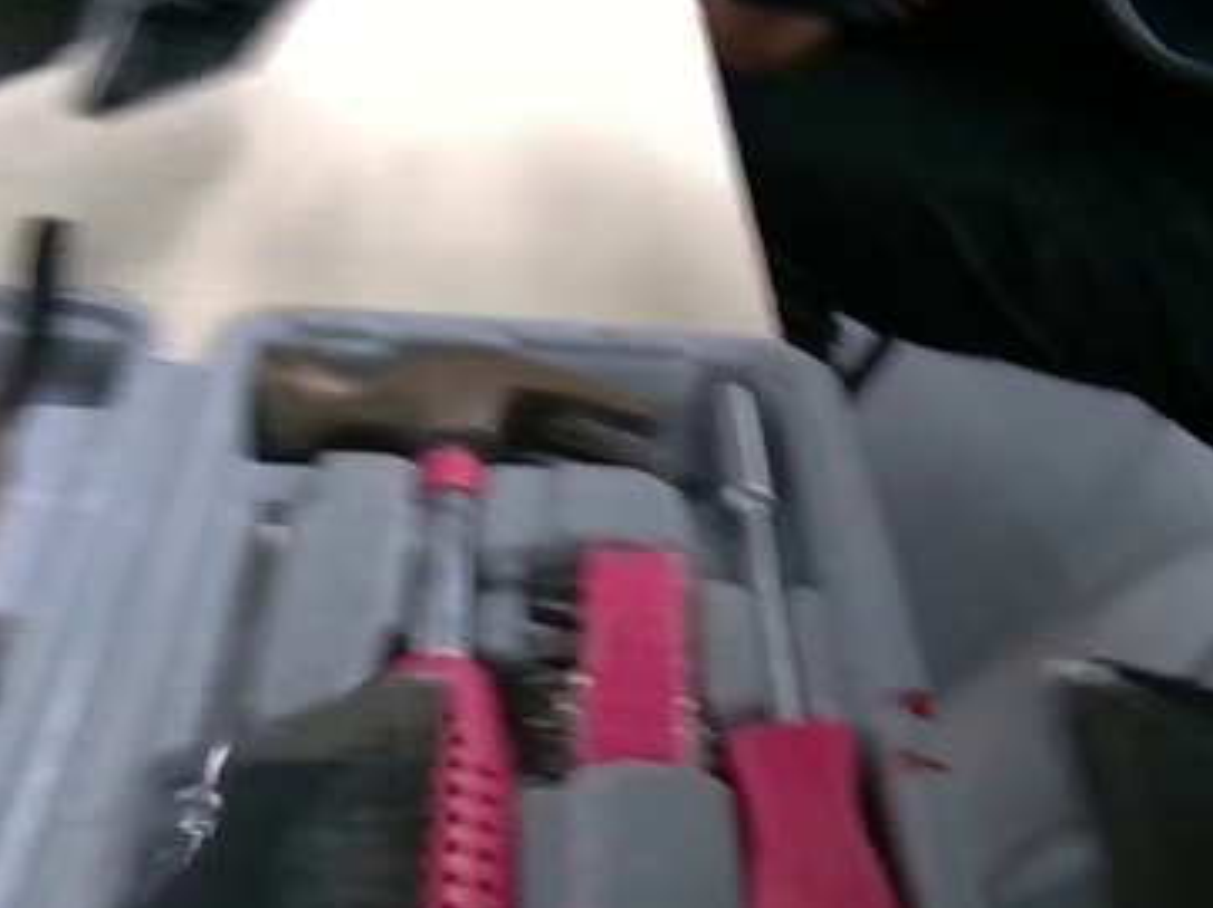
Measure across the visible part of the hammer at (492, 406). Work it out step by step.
Real size ≈ 7.2 cm
Edges: (259, 404), (655, 408)
Apparent size = sqrt((655 - 259)^2 + (408 - 404)^2) = 396 px
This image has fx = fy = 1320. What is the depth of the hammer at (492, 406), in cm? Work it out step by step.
Depth = focal length * real size / apparent size = 1320 * 7.2 / 396 = 24.0 cm
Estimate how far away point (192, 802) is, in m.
0.174
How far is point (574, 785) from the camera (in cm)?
18.1
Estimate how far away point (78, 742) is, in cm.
17.1
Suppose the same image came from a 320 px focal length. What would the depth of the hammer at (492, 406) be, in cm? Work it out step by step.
Depth = focal length * real size / apparent size = 320 * 7.2 / 396 = 5.8 cm
